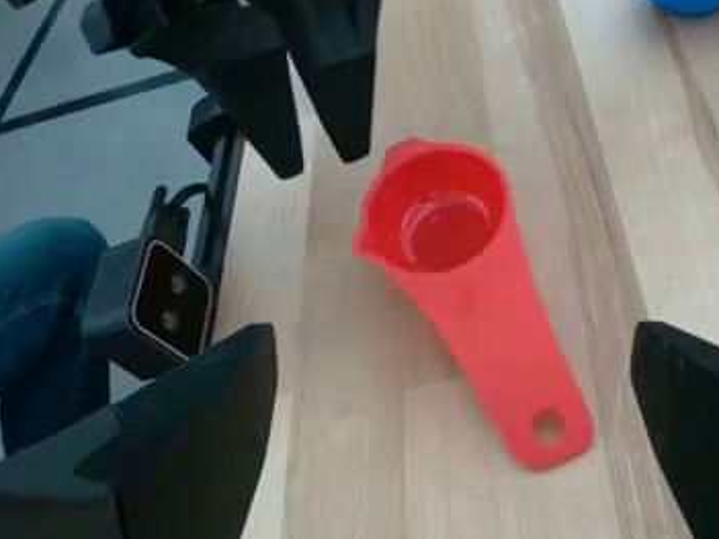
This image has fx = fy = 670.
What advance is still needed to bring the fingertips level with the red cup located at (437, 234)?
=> The red cup located at (437, 234): 16.3 centimeters.
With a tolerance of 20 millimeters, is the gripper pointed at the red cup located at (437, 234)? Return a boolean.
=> False
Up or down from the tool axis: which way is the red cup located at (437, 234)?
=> It's down in the gripper's frame.
